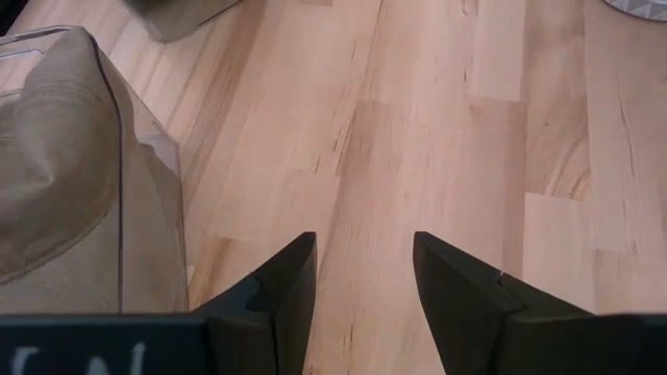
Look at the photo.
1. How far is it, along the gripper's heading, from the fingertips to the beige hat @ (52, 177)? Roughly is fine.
2 inches
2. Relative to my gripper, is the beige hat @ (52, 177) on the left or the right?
left
